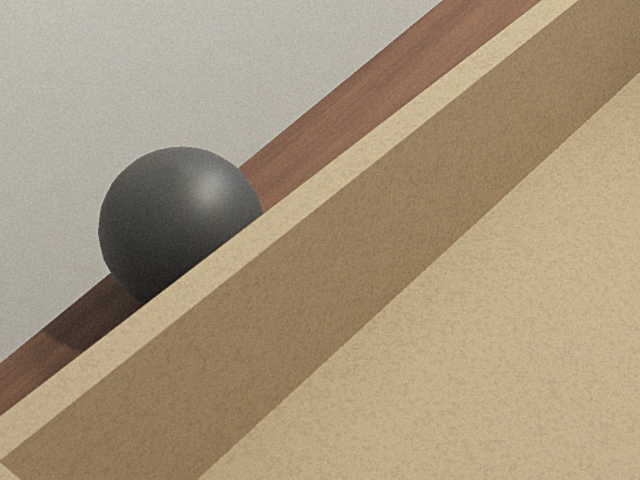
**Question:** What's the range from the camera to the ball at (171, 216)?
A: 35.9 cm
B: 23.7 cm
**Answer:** A: 35.9 cm

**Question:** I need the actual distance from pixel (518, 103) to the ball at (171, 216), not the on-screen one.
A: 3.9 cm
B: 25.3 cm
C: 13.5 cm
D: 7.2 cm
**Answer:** C: 13.5 cm

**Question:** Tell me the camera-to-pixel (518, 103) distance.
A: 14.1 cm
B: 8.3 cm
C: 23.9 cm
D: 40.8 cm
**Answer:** D: 40.8 cm

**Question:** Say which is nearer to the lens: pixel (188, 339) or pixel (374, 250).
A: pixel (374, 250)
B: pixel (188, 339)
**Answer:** B: pixel (188, 339)

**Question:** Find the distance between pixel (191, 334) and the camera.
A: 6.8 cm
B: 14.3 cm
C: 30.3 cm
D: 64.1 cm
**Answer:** C: 30.3 cm

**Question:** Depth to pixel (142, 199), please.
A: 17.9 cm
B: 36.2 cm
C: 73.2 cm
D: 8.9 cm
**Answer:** B: 36.2 cm

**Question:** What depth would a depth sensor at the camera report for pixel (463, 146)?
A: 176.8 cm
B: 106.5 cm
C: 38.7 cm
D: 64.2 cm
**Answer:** C: 38.7 cm

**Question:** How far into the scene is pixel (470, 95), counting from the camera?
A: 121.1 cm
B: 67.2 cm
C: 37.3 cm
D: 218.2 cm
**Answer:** C: 37.3 cm

